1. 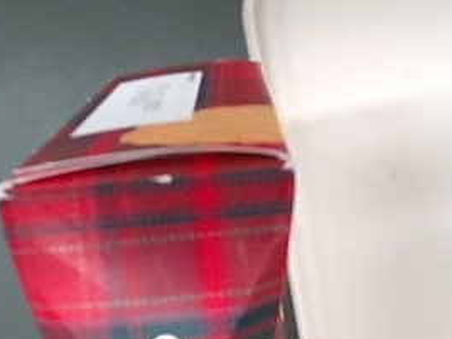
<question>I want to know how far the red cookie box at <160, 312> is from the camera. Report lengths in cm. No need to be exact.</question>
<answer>Its depth is about 9 cm.</answer>
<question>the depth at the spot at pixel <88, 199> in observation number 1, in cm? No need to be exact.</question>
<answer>9 cm from the camera.</answer>
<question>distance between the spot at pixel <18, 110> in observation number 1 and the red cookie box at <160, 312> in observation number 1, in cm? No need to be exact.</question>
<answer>29 cm</answer>
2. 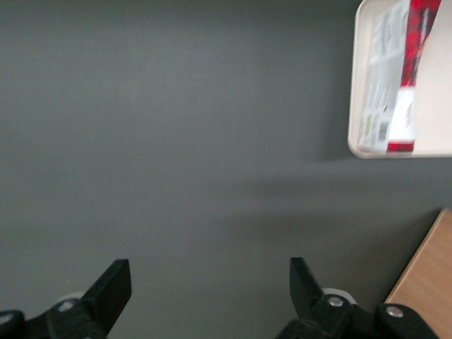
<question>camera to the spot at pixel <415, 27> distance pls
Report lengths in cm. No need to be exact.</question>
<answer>About 37 cm from the camera.</answer>
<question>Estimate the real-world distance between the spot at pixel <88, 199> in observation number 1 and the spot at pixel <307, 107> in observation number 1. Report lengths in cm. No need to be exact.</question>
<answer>Roughly 28 cm in a straight line.</answer>
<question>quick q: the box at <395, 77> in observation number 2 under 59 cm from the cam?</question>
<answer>yes</answer>
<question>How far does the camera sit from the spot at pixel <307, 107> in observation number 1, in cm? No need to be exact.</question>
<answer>Depth: 36 cm.</answer>
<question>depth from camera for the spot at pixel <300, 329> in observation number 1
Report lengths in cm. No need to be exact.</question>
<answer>Close to 37 cm.</answer>
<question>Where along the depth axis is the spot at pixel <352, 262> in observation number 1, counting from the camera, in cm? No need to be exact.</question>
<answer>About 37 cm from the camera.</answer>
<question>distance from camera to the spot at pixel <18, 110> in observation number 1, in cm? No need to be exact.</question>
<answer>It's about 36 cm away.</answer>
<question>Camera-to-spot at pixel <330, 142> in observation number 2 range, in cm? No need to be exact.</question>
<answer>It's roughly 49 cm from the lens.</answer>
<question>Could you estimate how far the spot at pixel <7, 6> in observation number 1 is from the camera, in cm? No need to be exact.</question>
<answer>About 35 cm.</answer>
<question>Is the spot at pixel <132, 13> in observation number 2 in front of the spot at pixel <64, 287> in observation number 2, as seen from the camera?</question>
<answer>yes</answer>
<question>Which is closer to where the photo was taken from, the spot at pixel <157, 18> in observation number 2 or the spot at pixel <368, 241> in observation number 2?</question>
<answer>The spot at pixel <157, 18> in observation number 2 is nearer the lens.</answer>
